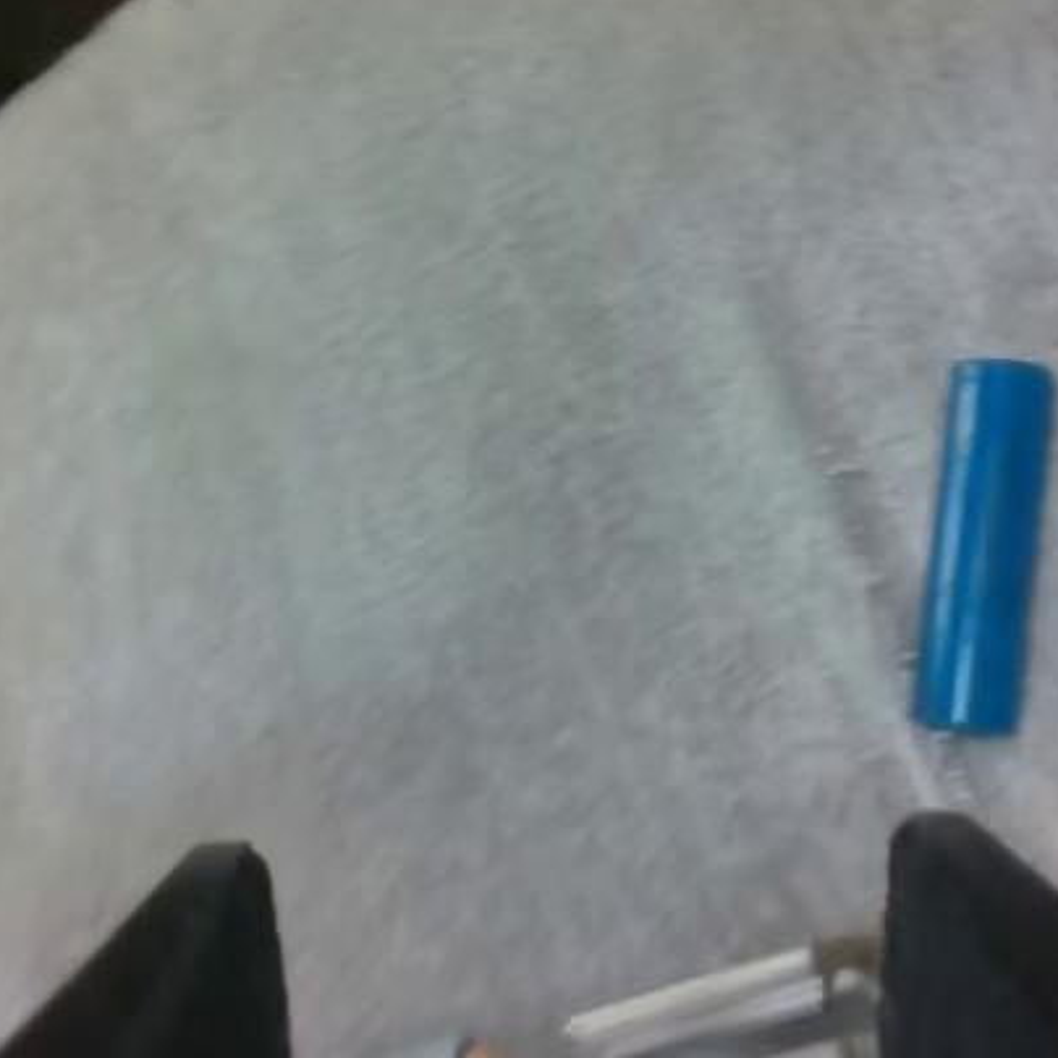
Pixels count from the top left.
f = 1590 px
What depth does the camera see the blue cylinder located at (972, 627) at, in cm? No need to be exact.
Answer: 27 cm
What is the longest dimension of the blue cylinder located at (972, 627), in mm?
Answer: 65 mm
